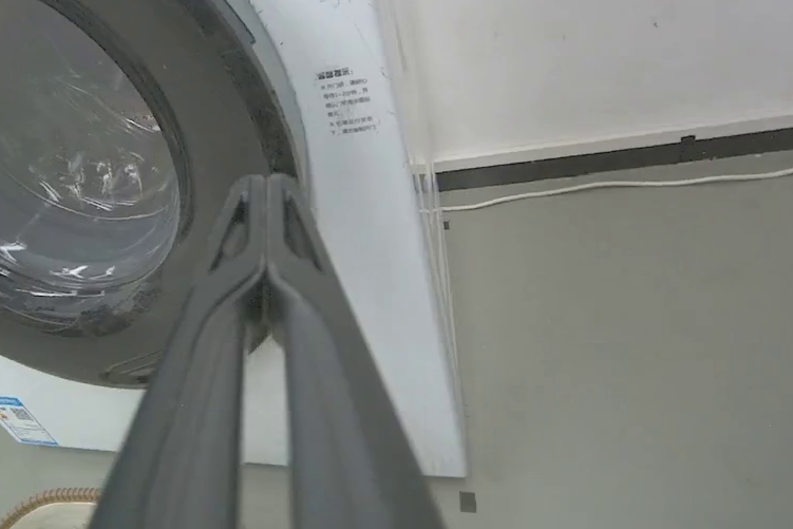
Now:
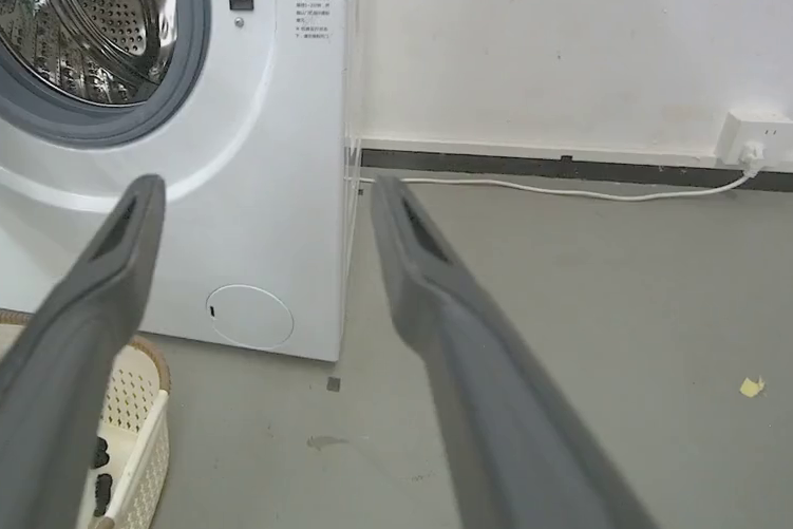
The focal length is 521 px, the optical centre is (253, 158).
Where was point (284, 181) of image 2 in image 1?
[357, 297]
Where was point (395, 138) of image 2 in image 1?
[471, 155]
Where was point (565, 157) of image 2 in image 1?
[686, 138]
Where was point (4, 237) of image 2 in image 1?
[57, 382]
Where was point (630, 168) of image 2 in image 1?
[772, 135]
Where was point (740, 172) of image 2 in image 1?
out of view
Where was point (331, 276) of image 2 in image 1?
[439, 390]
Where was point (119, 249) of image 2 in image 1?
on the gripper
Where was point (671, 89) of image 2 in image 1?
out of view
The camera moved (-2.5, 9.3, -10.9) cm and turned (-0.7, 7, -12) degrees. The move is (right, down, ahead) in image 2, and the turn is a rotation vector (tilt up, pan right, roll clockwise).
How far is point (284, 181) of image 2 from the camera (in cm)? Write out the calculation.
In image 1: (357, 297)
Lens distortion: small
Without the rotation = (357, 297) rotated by (0.7, -7, 12) degrees = (263, 300)
Disparity in y = 300 - 181 = 119 px
Pixels from centre = 300 - 158 = 142 px
Depth = (focal length × move down - pixels from centre × move ahead) / disparity = (521 × 9.3 - 142 × (-10.9)) / 119 = (4845.3 - (-1547.8)) / 119 = 6393.1 / 119 = 53.7 cm
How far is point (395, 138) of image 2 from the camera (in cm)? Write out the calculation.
In image 1: (471, 155)
Lens distortion: small
Without the rotation = (471, 155) rotated by (0.7, -7, 12) degrees = (397, 186)
Disparity in y = 186 - 138 = 48 px
Pixels from centre = 186 - 158 = 28 px
Depth = (focal length × move down - pixels from centre × move ahead) / disparity = (521 × 9.3 - 28 × (-10.9)) / 48 = (4845.3 - (-305.2)) / 48 = 5150.5 / 48 = 107.3 cm
